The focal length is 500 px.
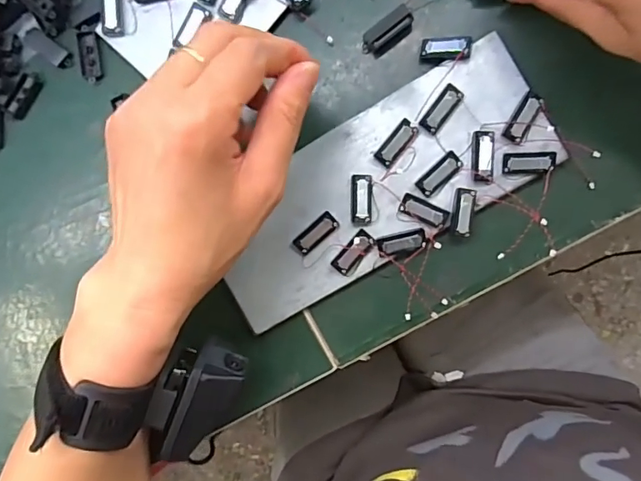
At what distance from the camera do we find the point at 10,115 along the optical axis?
0.317 m

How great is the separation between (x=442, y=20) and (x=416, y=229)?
12.1cm

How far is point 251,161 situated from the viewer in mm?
222

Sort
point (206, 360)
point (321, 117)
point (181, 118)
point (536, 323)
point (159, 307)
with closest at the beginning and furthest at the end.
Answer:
point (181, 118), point (159, 307), point (206, 360), point (321, 117), point (536, 323)

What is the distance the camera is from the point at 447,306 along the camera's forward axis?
288 mm

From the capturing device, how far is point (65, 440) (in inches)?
9.19

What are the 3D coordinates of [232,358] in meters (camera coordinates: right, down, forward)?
(-0.047, 0.063, 0.269)

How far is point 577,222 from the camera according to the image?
0.914ft

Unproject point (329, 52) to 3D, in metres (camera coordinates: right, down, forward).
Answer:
(0.005, -0.109, 0.294)

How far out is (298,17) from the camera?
11.57 inches

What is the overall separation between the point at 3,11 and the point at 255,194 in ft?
0.711

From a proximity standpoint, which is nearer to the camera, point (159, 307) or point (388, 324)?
point (159, 307)

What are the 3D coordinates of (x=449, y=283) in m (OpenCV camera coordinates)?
(0.075, 0.025, 0.290)

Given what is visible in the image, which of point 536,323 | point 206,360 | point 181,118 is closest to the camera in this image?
point 181,118

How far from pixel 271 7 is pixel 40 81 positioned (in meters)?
0.150

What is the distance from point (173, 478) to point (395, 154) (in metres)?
1.036

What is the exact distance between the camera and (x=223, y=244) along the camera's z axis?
0.722 ft

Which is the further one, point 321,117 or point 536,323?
point 536,323

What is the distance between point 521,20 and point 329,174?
0.137 metres

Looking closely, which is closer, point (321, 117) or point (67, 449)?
point (67, 449)

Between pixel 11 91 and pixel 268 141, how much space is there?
196mm

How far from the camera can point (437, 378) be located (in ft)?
1.469

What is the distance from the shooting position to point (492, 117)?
0.918ft
